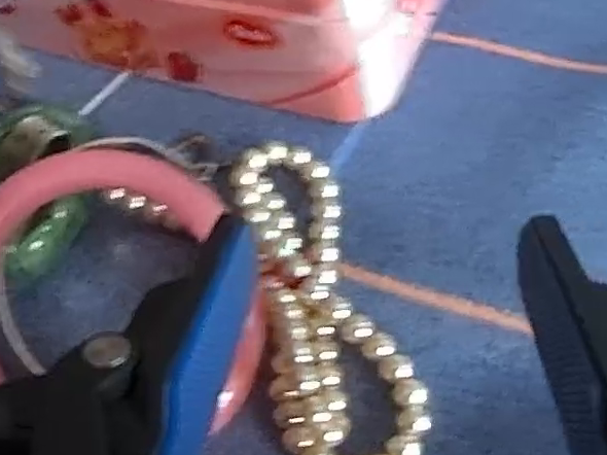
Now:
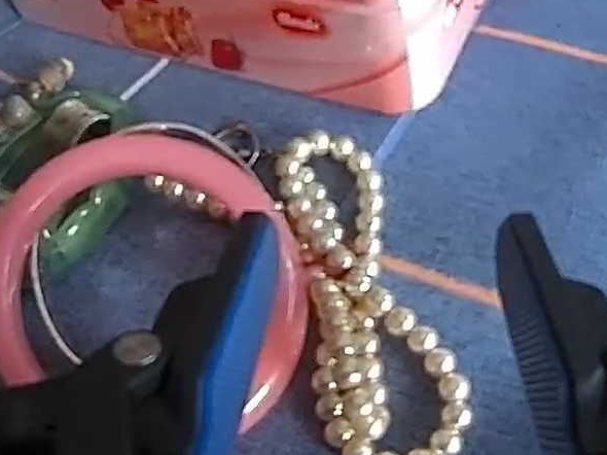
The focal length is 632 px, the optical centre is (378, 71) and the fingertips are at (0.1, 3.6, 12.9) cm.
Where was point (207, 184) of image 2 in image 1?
[164, 197]
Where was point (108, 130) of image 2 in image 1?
[66, 145]
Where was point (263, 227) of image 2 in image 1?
[238, 230]
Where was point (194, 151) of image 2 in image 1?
[150, 165]
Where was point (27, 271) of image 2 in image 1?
out of view
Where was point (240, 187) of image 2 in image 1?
[196, 200]
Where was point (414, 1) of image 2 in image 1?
[362, 10]
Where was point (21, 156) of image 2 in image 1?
out of view
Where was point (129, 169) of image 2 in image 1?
[86, 184]
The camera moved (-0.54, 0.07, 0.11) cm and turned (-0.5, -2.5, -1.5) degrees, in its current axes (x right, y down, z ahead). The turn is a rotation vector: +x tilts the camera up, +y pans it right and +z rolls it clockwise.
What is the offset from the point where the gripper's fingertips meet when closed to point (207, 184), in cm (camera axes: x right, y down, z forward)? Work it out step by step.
In image 1: (164, 197)
Lens distortion: too large to triangulate
Depth by eye: about 14.1 cm
Right of the camera: about -4.0 cm
Down from the camera: about 2.6 cm
From the fingertips = (right, down, depth) - fingertips = (-4.0, 2.6, 14.1) - (0.1, 3.6, 12.9) = (-4.1, -1.0, 1.2) cm
Between the fingers? maybe
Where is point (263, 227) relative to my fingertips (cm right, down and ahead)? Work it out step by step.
In image 1: (238, 230)
Lens distortion: too large to triangulate
Depth by eye: about 10.6 cm
Right of the camera = (x - centre x) * depth / focal length = (263 - 378) * 10.6 / 632 = -1.9 cm
Down from the camera = (y - centre y) * depth / focal length = (227 - 71) * 10.6 / 632 = 2.6 cm
From the fingertips = (right, down, depth) - fingertips = (-1.9, 2.6, 10.6) - (0.1, 3.6, 12.9) = (-2.0, -1.0, -2.3) cm
Between the fingers? maybe
